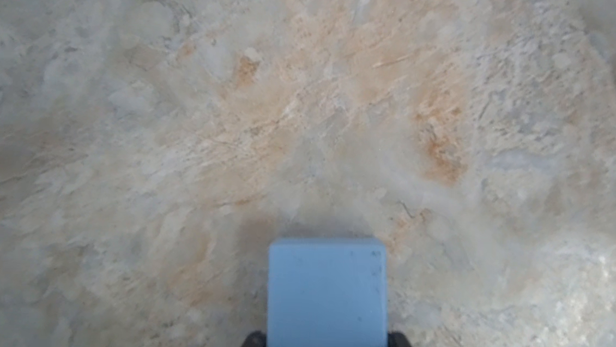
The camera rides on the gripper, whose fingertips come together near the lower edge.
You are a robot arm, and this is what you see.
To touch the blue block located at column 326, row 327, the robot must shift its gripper 1 mm to the left, 13 mm up and 4 mm back.
